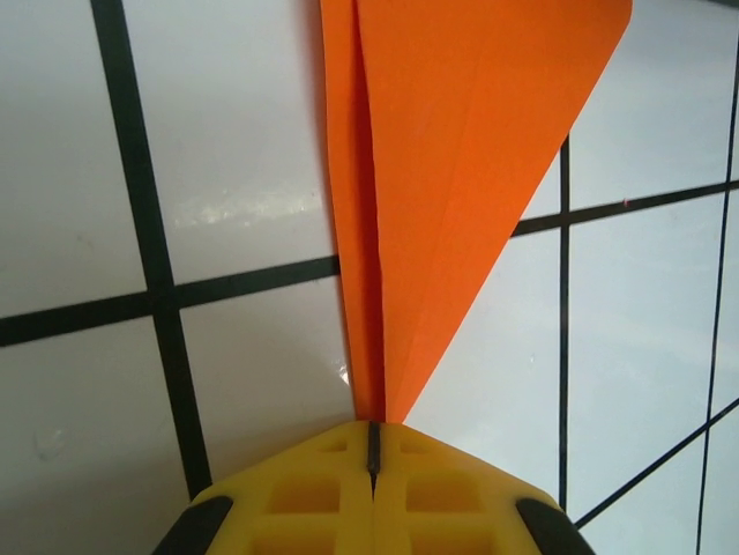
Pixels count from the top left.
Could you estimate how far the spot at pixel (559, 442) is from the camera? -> Around 135 millimeters.
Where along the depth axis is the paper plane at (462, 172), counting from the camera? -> Around 98 millimeters.
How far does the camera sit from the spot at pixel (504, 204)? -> Around 106 millimeters.
